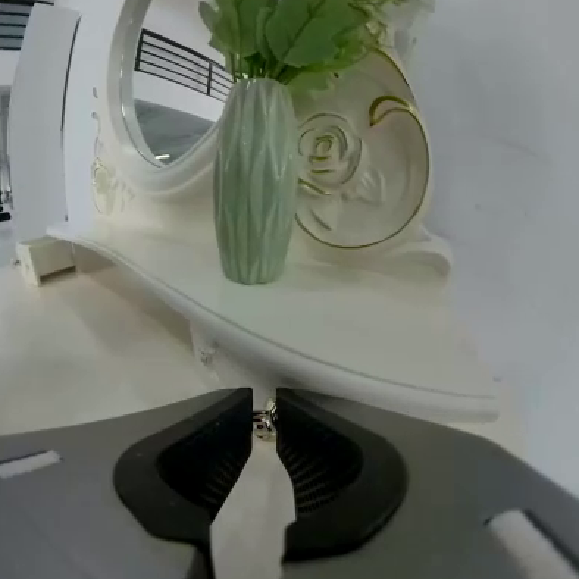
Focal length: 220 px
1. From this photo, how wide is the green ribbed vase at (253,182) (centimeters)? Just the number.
4.6
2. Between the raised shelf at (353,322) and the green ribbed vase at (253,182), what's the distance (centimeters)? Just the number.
8.8
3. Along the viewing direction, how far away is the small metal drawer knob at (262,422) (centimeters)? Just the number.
9.8
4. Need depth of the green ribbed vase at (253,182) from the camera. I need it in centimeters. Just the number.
10.9
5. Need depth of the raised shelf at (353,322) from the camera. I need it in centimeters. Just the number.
10.8
